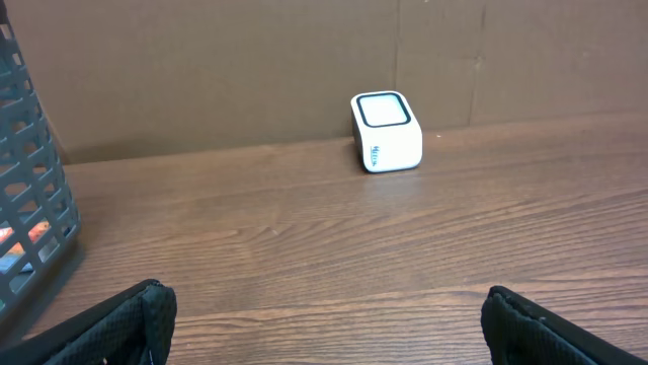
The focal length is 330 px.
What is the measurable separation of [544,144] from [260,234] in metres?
0.477

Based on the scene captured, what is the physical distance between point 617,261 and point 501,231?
3.99 inches

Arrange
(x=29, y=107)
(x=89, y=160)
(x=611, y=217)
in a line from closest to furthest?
(x=29, y=107) → (x=611, y=217) → (x=89, y=160)

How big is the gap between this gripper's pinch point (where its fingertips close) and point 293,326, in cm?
20.8

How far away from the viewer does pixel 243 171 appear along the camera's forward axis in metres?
0.536

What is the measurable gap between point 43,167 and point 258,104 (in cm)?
34.9

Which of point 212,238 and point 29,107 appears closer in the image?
point 29,107

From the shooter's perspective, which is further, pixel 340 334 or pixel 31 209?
pixel 31 209

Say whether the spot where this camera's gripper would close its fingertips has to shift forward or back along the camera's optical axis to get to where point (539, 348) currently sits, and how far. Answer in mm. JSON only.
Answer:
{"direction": "back", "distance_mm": 23}

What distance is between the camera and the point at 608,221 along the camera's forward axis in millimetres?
364

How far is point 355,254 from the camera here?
351mm

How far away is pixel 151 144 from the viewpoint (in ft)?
2.126

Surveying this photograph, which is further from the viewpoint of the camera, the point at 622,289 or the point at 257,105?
the point at 257,105

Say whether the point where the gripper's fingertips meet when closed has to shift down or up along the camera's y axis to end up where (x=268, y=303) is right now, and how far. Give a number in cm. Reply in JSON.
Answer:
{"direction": "down", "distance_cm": 7.8}

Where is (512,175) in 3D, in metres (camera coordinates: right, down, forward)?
(0.265, -0.011, 0.462)

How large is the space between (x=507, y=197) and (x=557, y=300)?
0.164 metres

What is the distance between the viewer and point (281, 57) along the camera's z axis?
0.566 meters

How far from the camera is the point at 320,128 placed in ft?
2.081

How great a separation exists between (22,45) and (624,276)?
882mm

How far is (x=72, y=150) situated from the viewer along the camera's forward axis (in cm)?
65.3

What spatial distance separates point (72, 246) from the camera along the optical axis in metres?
0.366

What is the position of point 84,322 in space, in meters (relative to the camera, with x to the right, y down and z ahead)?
(-0.049, 0.028, 0.066)

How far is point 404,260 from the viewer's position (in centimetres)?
33.8

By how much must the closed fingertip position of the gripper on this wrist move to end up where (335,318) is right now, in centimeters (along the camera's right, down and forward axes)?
(1.0, 8.4, 18.9)

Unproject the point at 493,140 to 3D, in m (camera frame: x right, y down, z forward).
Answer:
(0.290, -0.074, 0.564)

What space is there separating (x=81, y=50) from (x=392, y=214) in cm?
58.5

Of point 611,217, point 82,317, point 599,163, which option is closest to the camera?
point 82,317
